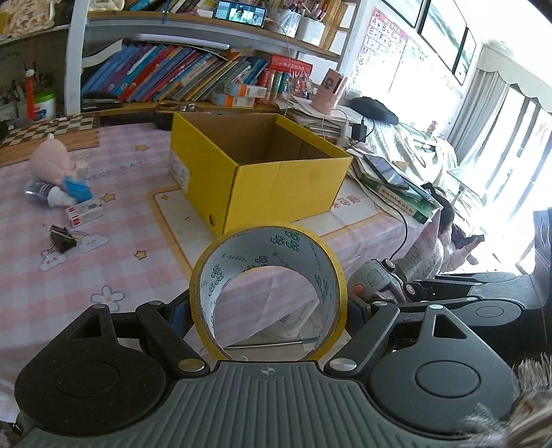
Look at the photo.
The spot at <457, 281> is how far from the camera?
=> About 169 mm.
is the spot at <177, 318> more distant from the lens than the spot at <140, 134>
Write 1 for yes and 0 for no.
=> 0
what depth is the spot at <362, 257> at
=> About 505 mm.
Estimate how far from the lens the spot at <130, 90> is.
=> About 622 mm.
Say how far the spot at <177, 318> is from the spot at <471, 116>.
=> About 4215 mm.
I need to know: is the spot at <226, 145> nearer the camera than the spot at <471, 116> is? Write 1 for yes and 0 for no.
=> 1
